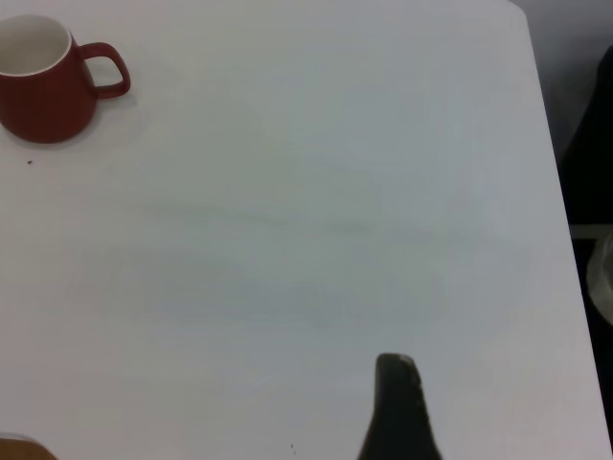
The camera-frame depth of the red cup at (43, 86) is 49 cm.
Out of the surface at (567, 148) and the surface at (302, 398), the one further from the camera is the surface at (567, 148).
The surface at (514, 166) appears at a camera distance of 58 cm.
